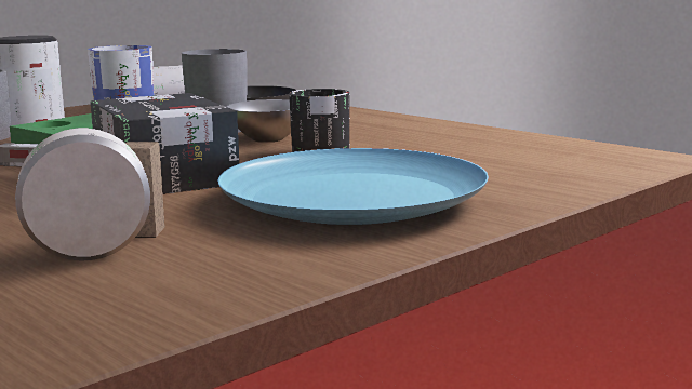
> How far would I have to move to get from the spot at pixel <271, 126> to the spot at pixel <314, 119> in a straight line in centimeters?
~9.4 centimetres
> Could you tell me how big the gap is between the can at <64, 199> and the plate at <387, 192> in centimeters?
~7.0 centimetres
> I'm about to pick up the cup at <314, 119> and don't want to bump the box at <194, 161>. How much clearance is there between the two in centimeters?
~8.8 centimetres
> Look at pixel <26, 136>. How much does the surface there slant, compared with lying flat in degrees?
~90°
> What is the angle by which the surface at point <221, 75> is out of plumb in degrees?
~2°
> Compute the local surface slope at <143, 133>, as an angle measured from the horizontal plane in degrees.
~90°
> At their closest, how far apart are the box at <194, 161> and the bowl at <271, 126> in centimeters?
~7.2 centimetres
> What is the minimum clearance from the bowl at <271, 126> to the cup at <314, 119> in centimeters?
~3.0 centimetres
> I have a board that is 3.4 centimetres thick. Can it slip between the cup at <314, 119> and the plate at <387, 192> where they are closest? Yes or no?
yes
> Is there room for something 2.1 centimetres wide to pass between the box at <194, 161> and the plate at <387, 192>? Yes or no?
no
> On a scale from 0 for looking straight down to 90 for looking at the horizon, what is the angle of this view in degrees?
~76°
